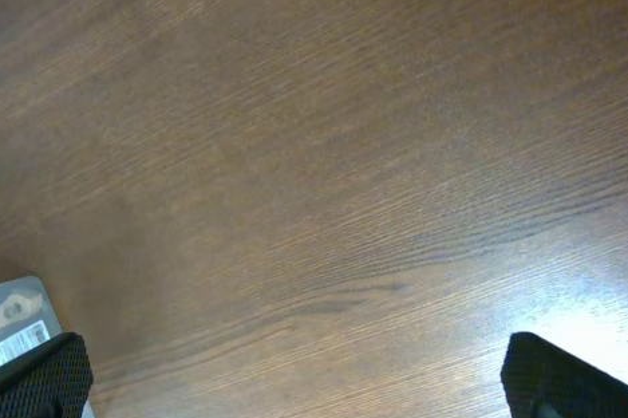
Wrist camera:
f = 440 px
left or right for the container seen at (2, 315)
left
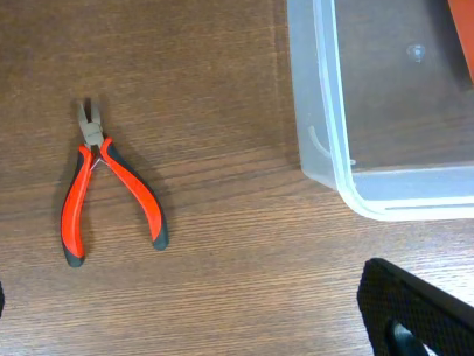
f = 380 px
left or right for the container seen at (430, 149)
right
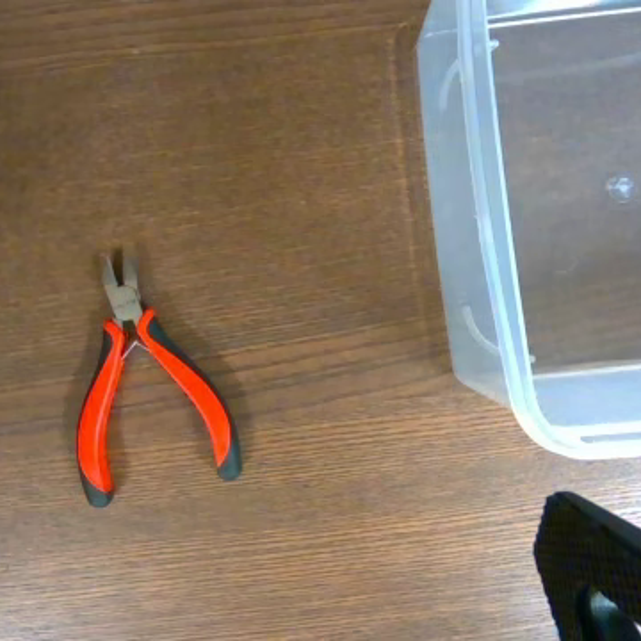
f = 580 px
left or right for the container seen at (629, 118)
right
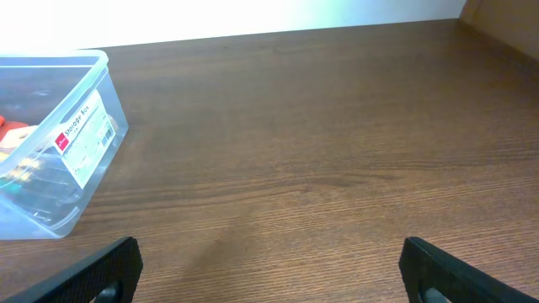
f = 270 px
left or right for the container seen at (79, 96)
left
